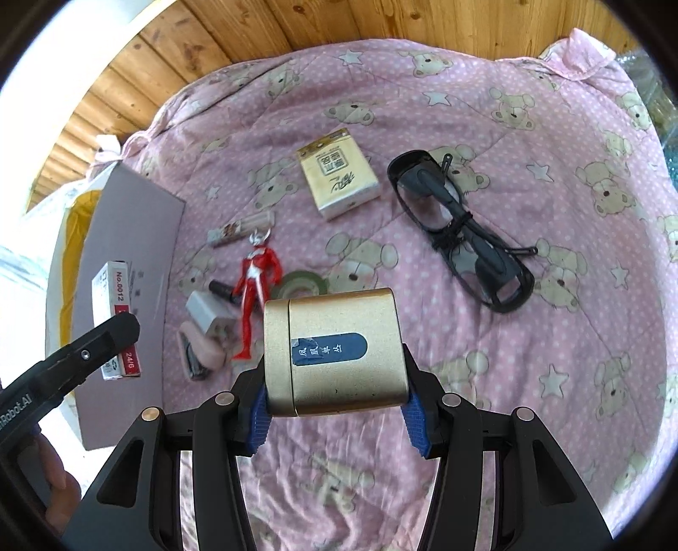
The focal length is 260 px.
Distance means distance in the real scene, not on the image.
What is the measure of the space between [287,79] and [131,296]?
0.313 metres

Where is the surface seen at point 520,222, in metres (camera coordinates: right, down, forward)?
(0.153, -0.048, 0.173)

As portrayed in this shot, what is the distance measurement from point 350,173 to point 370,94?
5.07 inches

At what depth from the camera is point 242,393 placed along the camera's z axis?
0.079 metres

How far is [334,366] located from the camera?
89 mm

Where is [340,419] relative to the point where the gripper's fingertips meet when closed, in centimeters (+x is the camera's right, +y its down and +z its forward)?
(0.2, 7.3, 5.6)

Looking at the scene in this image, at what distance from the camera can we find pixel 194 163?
0.294 metres

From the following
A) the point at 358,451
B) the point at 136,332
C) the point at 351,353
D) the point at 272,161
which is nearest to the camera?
the point at 351,353

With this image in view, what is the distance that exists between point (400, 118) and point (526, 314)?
0.214m

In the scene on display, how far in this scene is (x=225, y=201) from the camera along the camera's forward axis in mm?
268

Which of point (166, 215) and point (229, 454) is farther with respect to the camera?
point (166, 215)

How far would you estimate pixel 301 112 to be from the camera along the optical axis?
0.865 ft

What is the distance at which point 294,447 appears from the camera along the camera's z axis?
190mm

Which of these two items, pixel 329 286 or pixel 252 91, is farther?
pixel 252 91

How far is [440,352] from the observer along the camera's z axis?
6.91 inches

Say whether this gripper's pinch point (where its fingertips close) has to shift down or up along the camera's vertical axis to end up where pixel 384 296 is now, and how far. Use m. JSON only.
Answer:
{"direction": "up", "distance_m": 0.030}

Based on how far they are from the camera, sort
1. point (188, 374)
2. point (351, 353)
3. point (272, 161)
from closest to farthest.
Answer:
point (351, 353) < point (188, 374) < point (272, 161)

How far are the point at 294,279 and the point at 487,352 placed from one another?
16.3 centimetres

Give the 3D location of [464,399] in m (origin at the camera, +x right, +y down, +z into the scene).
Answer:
(0.043, 0.040, 0.074)

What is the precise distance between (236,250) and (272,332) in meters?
0.177

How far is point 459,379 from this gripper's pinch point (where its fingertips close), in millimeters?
104

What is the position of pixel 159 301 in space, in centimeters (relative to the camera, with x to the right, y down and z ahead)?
(-21.1, 2.5, 26.0)

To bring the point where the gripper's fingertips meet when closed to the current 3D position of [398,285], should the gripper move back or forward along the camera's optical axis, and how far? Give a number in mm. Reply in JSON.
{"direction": "forward", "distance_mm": 66}

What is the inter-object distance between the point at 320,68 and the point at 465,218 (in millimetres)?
242

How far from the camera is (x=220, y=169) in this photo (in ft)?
0.914

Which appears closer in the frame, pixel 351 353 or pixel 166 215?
pixel 351 353

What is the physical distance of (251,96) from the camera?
0.268 metres
